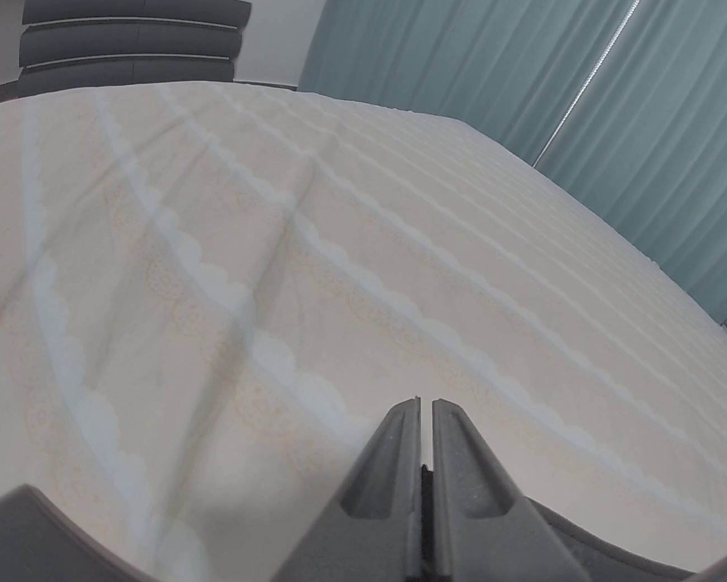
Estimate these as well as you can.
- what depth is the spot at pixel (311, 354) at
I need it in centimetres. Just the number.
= 13.4
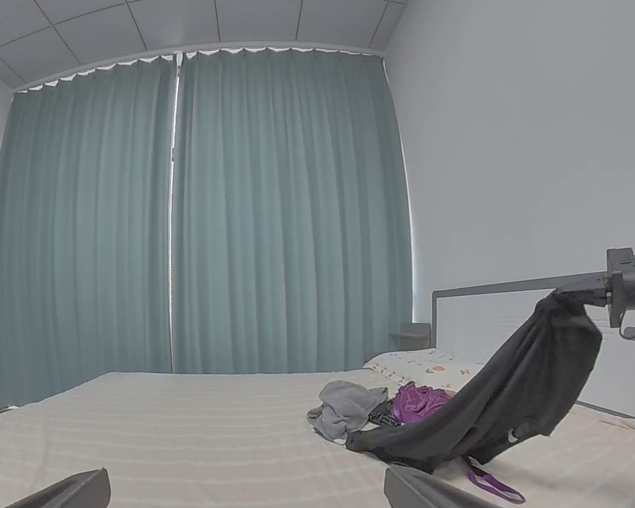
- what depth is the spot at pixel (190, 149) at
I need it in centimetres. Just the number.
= 203.0
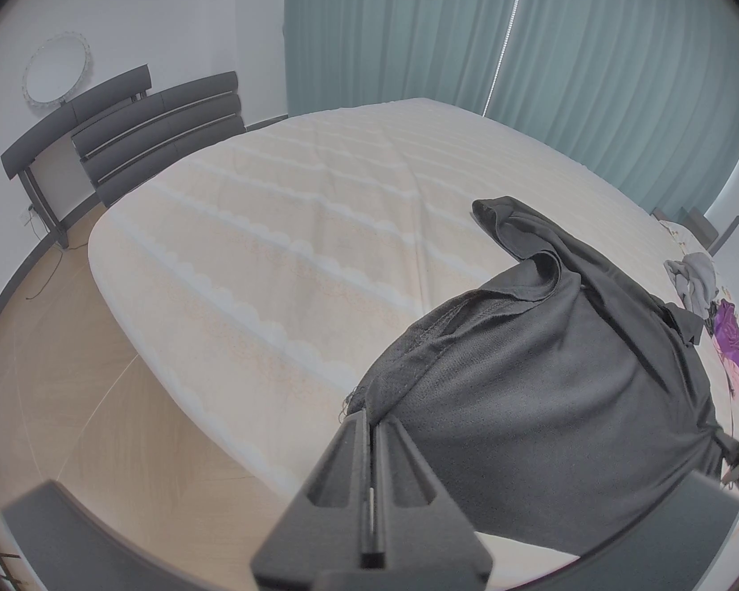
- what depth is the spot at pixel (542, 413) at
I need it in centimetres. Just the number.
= 11.5
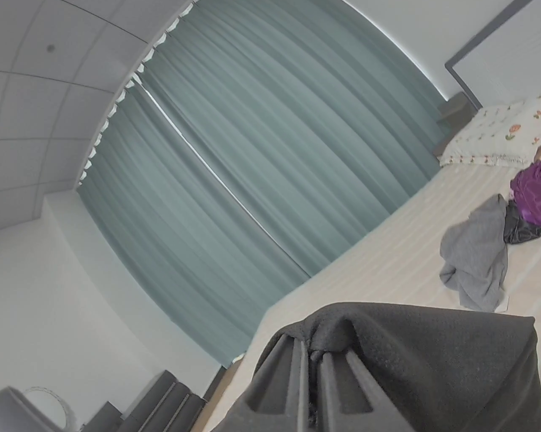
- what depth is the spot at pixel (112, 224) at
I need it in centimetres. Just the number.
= 225.4
